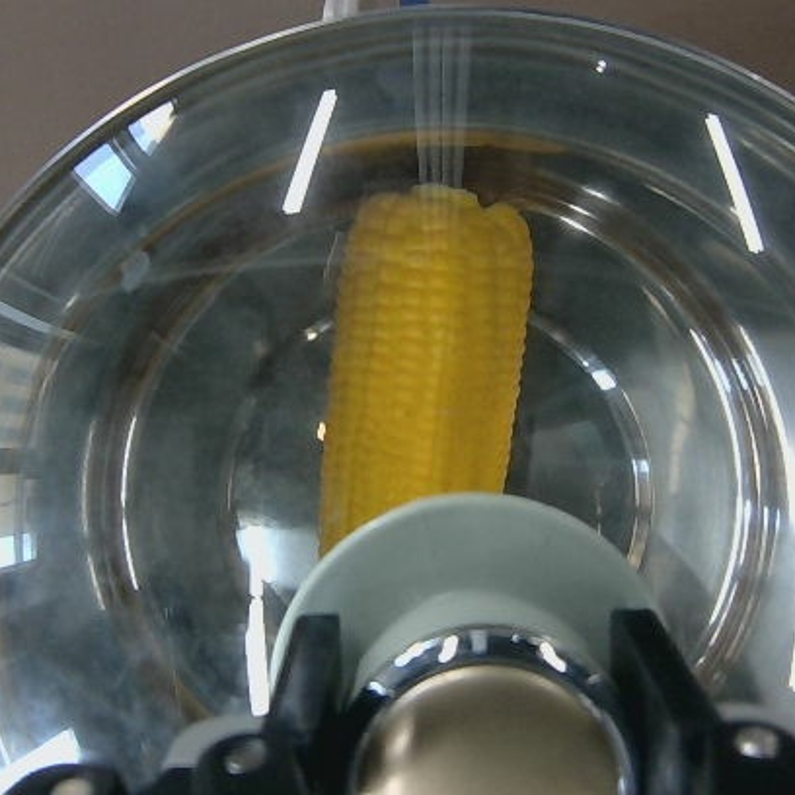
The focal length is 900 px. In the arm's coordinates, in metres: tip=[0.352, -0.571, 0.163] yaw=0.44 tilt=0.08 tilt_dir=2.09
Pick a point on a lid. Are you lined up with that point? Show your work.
Lid: pixel (772, 394)
Where the gripper would land: (474, 659)
Offset right in the image ≈ 0.088 m
Offset up in the image ≈ 0.038 m
Image right, in the arm's axes = (cos(yaw), sin(yaw)) = (cos(0.44), sin(0.44)) = (0.905, 0.426)
Image up, in the arm's axes = (-sin(yaw), cos(yaw)) = (-0.426, 0.905)
Move = offset right × image right + offset up × image up = 0.088 × (0.905, 0.426) + 0.038 × (-0.426, 0.905) = (0.063, 0.072) m
New position = tip + move = (0.352, -0.571) + (0.063, 0.072) = (0.415, -0.499) m
Distance to move = √(0.063² + 0.072²) = 0.096 m
Lined up (within 0.02 m)? 0.096 ≥ 0.02, so no
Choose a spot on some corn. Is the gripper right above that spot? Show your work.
Corn: pixel (433, 293)
Where the gripper would land: (474, 659)
Offset right in the image ≈ -0.005 m
Offset up in the image ≈ 0.067 m
Image right, in the arm's axes = (cos(yaw), sin(yaw)) = (cos(0.44), sin(0.44)) = (0.905, 0.426)
Image up, in the arm's axes = (-sin(yaw), cos(yaw)) = (-0.426, 0.905)
Move = offset right × image right + offset up × image up = -0.005 × (0.905, 0.426) + 0.067 × (-0.426, 0.905) = (-0.033, 0.059) m
New position = tip + move = (0.352, -0.571) + (-0.033, 0.059) = (0.319, -0.512) m
Distance to move = √((-0.033)² + 0.059²) = 0.068 m
Lined up (within 0.02 m)? 0.068 ≥ 0.02, so no
